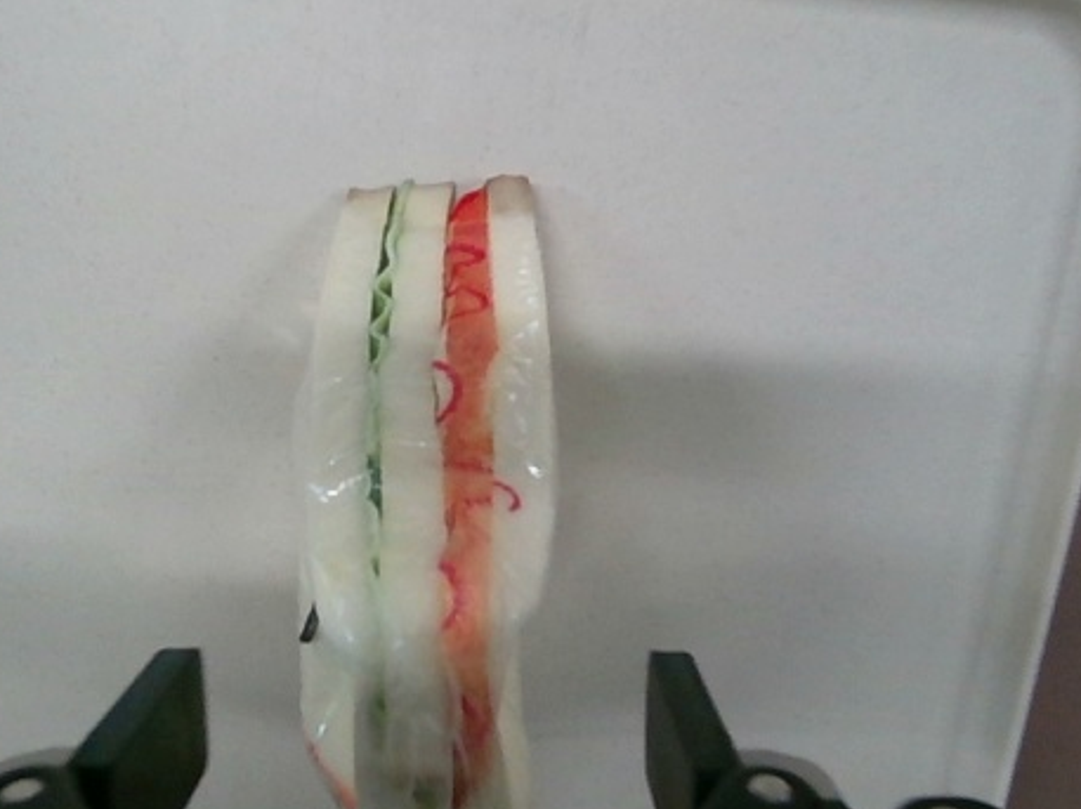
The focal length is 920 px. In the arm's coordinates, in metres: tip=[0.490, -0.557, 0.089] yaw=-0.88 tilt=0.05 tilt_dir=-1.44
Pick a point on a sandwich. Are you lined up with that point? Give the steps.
Sandwich: at (428, 541)
Where the gripper would land: (432, 668)
Offset right in the image ≈ 0.000 m
Offset up in the image ≈ 0.021 m
Image right, in the arm's axes = (cos(yaw), sin(yaw)) = (cos(-0.88), sin(-0.88)) = (0.637, -0.771)
Image up, in the arm's axes = (-sin(yaw), cos(yaw)) = (0.771, 0.637)
Move = offset right * image right + offset up * image up = 0.000 * (0.637, -0.771) + 0.021 * (0.771, 0.637) = (0.016, 0.013) m
New position = tip + move = (0.490, -0.557) + (0.016, 0.013) = (0.506, -0.544) m
Distance to move = sqrt(0.016^2 + 0.013^2) = 0.021 m
Lined up (within 0.02 m)? 0.021 >= 0.02, so no
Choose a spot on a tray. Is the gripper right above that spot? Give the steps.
Tray: at (22, 163)
Where the gripper would land: (432, 668)
Offset right in the image ≈ -0.099 m
Offset up in the image ≈ 0.095 m
Image right, in the arm's axes = (cos(yaw), sin(yaw)) = (cos(-0.88), sin(-0.88)) = (0.637, -0.771)
Image up, in the arm's axes = (-sin(yaw), cos(yaw)) = (0.771, 0.637)
Move = offset right * image right + offset up * image up = -0.099 * (0.637, -0.771) + 0.095 * (0.771, 0.637) = (0.010, 0.137) m
New position = tip + move = (0.490, -0.557) + (0.010, 0.137) = (0.500, -0.420) m
Distance to move = sqrt(0.010^2 + 0.137^2) = 0.137 m
Lined up (within 0.02 m)? 0.137 >= 0.02, so no
